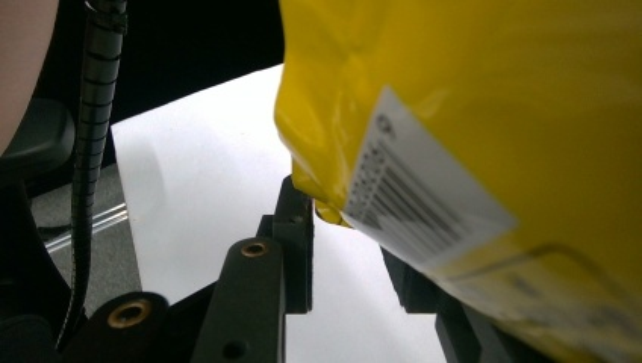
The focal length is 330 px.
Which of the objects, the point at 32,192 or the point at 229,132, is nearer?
the point at 229,132

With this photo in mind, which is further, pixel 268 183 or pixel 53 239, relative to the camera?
pixel 53 239

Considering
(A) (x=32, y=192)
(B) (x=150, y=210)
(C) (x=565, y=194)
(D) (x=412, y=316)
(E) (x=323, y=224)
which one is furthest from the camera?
(A) (x=32, y=192)

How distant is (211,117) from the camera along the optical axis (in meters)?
0.364

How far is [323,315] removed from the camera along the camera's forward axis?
0.209 m

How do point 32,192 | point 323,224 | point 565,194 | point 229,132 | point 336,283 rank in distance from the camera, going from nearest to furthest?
point 565,194, point 336,283, point 323,224, point 229,132, point 32,192

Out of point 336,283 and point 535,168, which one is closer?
point 535,168

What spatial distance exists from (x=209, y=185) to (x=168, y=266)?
8.0 cm

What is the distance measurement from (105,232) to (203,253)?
1070 mm

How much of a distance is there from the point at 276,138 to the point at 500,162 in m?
0.296

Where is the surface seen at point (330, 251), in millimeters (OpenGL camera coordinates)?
(8, -51, -239)

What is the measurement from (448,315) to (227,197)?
23.4 centimetres

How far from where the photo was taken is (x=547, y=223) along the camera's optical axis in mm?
42

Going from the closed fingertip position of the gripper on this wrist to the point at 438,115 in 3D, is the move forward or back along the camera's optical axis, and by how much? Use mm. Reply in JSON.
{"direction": "back", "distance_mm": 68}

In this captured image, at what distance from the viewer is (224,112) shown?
367mm

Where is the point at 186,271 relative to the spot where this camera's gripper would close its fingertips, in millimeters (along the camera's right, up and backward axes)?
(-107, -60, -129)

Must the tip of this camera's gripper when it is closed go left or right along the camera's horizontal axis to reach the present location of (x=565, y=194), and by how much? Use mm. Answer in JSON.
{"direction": "right", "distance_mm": 20}

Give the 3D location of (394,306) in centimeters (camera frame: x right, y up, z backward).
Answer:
(4.7, -7.9, -20.7)

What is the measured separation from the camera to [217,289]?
0.063 meters

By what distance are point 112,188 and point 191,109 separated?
1057 millimetres

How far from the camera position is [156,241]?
262 millimetres

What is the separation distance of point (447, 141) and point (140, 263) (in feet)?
0.872

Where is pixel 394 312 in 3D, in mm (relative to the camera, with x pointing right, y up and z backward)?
(46, -82, -205)

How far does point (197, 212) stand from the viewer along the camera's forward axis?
27.7 centimetres

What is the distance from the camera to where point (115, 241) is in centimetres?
107.3

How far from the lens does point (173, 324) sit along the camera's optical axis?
0.064 m

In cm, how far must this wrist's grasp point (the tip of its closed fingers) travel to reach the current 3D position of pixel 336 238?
13.8
